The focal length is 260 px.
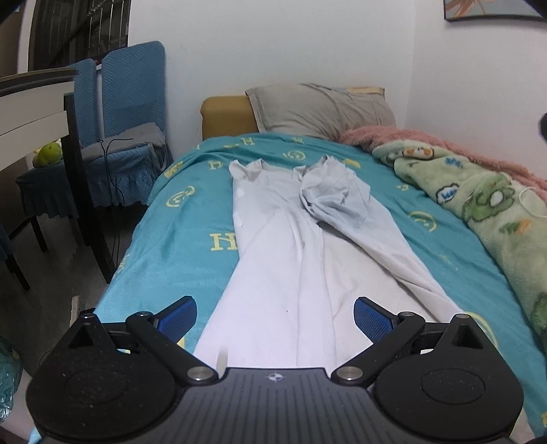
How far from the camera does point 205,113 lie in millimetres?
1067

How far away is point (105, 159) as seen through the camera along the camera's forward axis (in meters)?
0.81

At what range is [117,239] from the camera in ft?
3.46

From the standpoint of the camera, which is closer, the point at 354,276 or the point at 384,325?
the point at 384,325

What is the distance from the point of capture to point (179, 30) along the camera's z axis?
0.91 m

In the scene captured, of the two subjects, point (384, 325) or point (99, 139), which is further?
point (99, 139)

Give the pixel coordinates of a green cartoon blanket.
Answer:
[489, 212]

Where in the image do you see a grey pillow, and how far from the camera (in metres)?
[321, 109], 1.028 metres

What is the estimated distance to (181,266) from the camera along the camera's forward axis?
0.34 metres

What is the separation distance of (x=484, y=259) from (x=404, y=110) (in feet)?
3.99

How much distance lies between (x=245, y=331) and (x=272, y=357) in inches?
1.61

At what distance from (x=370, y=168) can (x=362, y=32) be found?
2.977 feet

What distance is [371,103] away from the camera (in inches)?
42.47

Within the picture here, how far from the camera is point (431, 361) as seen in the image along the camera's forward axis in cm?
5.8

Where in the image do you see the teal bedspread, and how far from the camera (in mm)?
(185,225), 437 mm

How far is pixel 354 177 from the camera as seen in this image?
54.7 centimetres

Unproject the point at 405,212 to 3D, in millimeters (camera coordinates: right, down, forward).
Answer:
(319, -65, 576)

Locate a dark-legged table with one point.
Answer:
(44, 102)

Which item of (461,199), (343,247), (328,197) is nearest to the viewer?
(343,247)

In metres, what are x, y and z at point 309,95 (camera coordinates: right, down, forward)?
(0.148, -0.647, 1.025)

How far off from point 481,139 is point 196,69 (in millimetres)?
1377
